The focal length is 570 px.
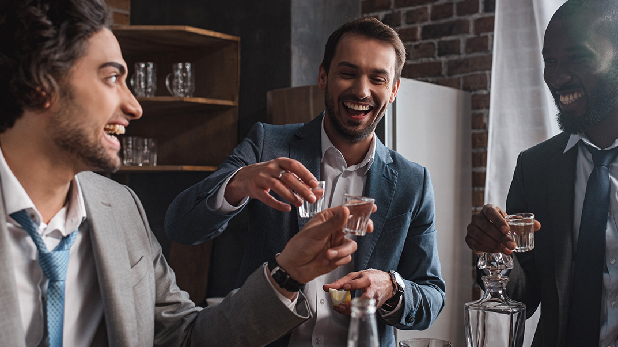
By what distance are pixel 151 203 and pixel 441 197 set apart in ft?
6.11

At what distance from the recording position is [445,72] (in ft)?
10.8

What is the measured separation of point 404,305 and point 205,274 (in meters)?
2.08

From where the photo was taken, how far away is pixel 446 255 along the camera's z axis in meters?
3.04

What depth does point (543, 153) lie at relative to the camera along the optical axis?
182 cm

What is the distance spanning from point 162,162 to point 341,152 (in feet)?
7.00

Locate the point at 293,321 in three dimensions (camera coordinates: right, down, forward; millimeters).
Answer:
(-33, 320, 1230)

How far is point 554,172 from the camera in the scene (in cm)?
175

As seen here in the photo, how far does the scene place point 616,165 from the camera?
1646 mm

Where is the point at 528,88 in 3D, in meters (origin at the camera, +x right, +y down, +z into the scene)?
(1.12, -0.43, 2.92)

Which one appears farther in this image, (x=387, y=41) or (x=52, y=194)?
(x=387, y=41)

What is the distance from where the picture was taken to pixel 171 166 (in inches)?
124

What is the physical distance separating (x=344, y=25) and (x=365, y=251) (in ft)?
2.45

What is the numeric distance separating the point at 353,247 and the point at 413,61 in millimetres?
2421

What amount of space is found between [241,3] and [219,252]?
148 centimetres

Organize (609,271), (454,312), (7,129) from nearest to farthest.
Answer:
(7,129) < (609,271) < (454,312)

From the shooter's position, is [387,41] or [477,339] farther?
[387,41]

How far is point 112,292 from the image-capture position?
1.20m

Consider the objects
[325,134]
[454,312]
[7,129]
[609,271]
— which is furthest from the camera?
[454,312]

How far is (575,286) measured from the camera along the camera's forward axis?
1.62 meters

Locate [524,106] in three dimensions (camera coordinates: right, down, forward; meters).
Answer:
(1.11, -0.34, 2.92)

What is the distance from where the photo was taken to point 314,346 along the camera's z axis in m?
1.65

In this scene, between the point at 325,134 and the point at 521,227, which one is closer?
the point at 521,227
